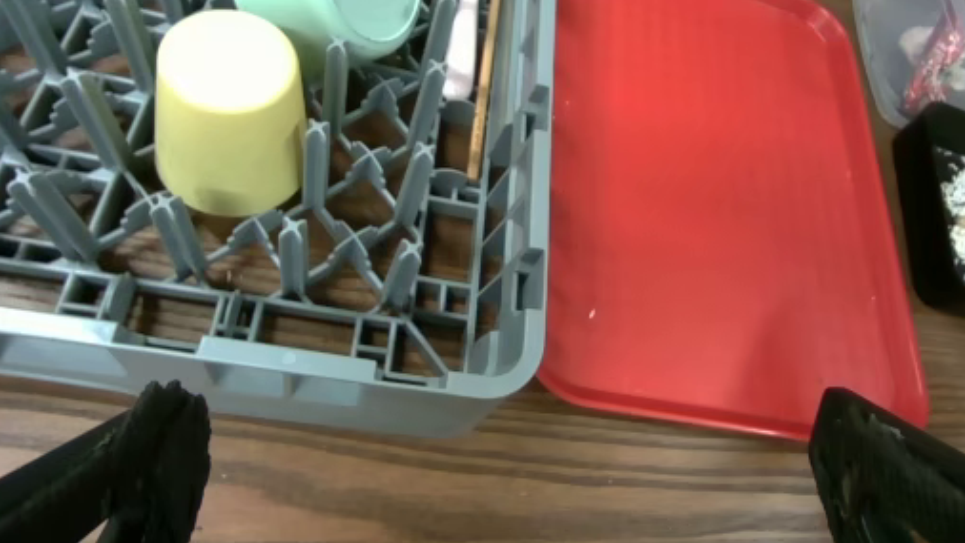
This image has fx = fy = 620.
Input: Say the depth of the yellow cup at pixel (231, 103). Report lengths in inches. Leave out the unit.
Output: 10.2
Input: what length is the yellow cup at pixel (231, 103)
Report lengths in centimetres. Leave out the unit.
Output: 9.9
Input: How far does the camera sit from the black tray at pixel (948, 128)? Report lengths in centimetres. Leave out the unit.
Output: 54.9
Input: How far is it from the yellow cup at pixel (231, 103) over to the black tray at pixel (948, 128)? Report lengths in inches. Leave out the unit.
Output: 23.1
